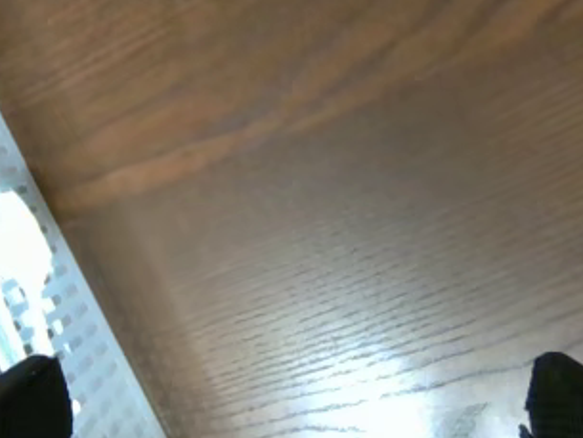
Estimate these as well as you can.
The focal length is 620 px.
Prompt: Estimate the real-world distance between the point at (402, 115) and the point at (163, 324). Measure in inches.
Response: 7.6 inches

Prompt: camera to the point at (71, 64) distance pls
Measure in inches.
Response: 14.2 inches

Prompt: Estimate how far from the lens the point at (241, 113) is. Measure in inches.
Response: 13.5 inches

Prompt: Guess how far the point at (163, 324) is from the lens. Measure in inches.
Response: 15.3 inches

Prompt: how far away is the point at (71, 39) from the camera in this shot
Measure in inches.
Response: 14.0 inches

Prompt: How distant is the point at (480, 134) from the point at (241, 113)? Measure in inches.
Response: 5.1 inches

